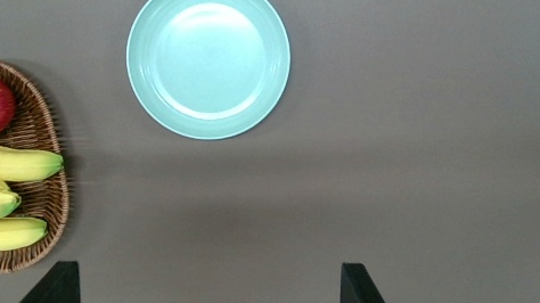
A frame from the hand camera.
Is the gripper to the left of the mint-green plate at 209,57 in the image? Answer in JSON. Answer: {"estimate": false}
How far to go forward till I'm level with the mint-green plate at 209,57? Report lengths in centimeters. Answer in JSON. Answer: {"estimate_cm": 39.6}
